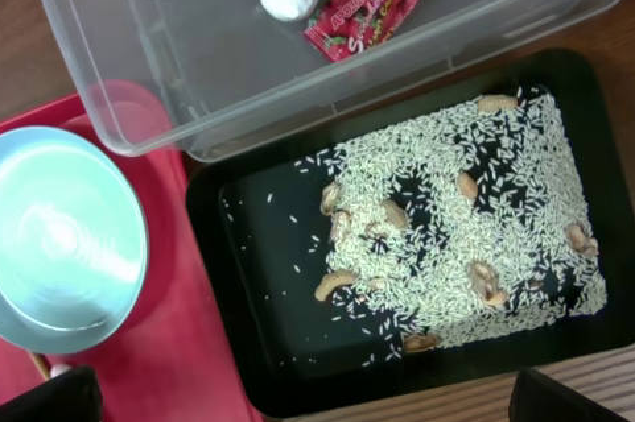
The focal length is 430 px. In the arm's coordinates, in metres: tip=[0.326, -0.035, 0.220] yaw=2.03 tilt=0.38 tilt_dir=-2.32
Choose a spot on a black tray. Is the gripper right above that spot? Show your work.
Black tray: pixel (626, 311)
Going straight down, the gripper lands at: (350, 256)
Gap right in the picture ≈ 0.175 m
Gap up in the picture ≈ -0.028 m
Picture right, in the arm's axes = (cos(yaw), sin(yaw)) = (cos(2.03), sin(2.03)) = (-0.443, 0.896)
Picture up, in the arm's axes = (-sin(yaw), cos(yaw)) = (-0.896, -0.443)
Move = gap right · picture right + gap up · picture up = 0.175 · (-0.443, 0.896) + (-0.028) · (-0.896, -0.443) = (-0.052, 0.169) m
Goal = tip + move = (0.326, -0.035) + (-0.052, 0.169) = (0.274, 0.134) m
Length of the move = √((-0.052)² + 0.169²) = 0.177 m
Lined up (within 0.02 m)? 0.177 ≥ 0.02, so no
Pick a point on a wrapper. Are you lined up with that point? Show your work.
Wrapper: pixel (362, 19)
Going straight down, the gripper lands at: (350, 256)
Gap right in the picture ≈ 0.007 m
Gap up in the picture ≈ 0.164 m
Picture right, in the arm's axes = (cos(yaw), sin(yaw)) = (cos(2.03), sin(2.03)) = (-0.443, 0.896)
Picture up, in the arm's axes = (-sin(yaw), cos(yaw)) = (-0.896, -0.443)
Move = gap right · picture right + gap up · picture up = 0.007 · (-0.443, 0.896) + 0.164 · (-0.896, -0.443) = (-0.150, -0.066) m
Goal = tip + move = (0.326, -0.035) + (-0.150, -0.066) = (0.176, -0.101) m
Length of the move = √((-0.150)² + (-0.066)²) = 0.164 m
Lined up (within 0.02 m)? 0.164 ≥ 0.02, so no
